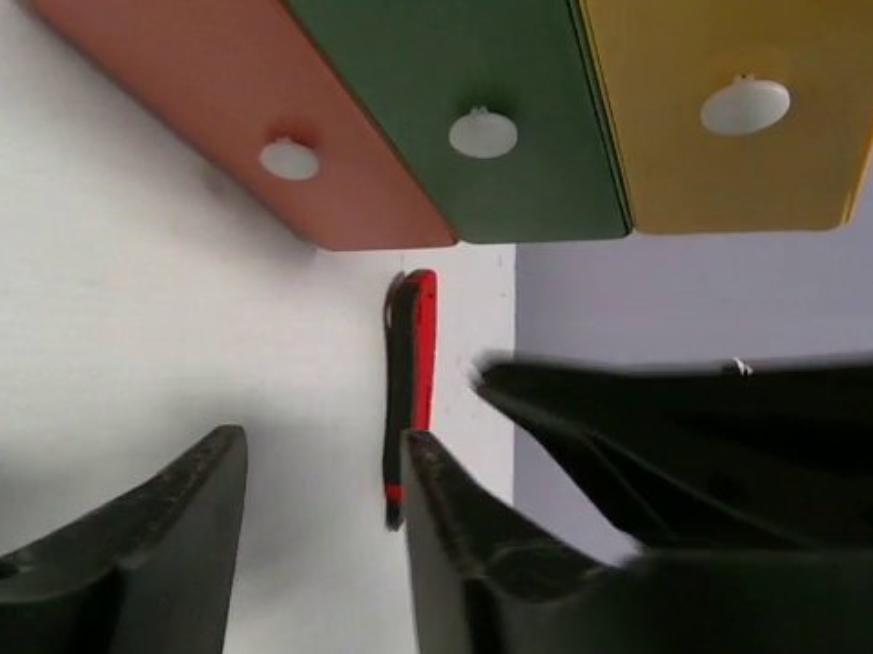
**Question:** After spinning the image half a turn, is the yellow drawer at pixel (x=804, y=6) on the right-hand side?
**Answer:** no

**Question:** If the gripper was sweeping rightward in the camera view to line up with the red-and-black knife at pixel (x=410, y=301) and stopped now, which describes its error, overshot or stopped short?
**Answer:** stopped short

